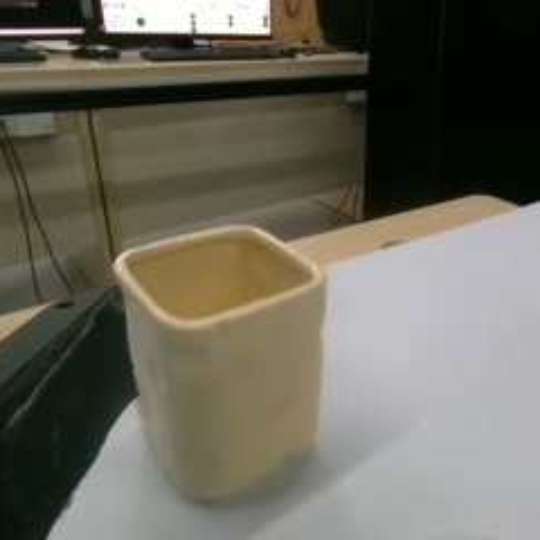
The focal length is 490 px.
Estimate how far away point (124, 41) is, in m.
1.575
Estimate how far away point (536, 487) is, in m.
0.256
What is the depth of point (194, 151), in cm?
153.1
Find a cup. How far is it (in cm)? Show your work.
Position in the image: (226, 291)
Edge pixels: (213, 230), (255, 483)
Apparent size = sqrt((255 - 213)**2 + (483 - 230)**2) = 256 px
Real size ~ 13.3 cm
Depth = focal length * real size / apparent size = 490 * 13.3 / 256 = 25.5 cm
